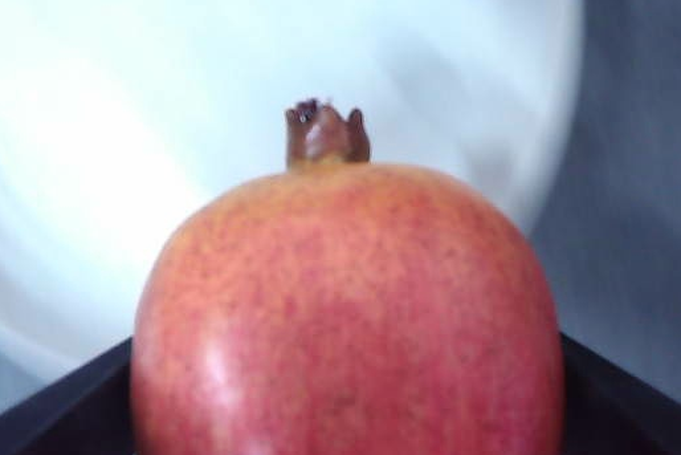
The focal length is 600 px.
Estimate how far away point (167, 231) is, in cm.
18.5
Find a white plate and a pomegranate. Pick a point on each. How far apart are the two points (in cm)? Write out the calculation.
White plate: at (117, 41), depth ≈ 18.2 cm
Pomegranate: at (347, 360), depth ≈ 8.2 cm
Gap in the image plane ≈ 9.9 cm
Depth gap = 18.2 − 8.2 = 10.0 cm
Total distance = √(gap in the image plane² + depth gap²) = √(9.9² + 10.0²) = 14.1 cm
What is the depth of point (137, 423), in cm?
9.6
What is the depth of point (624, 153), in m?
0.17
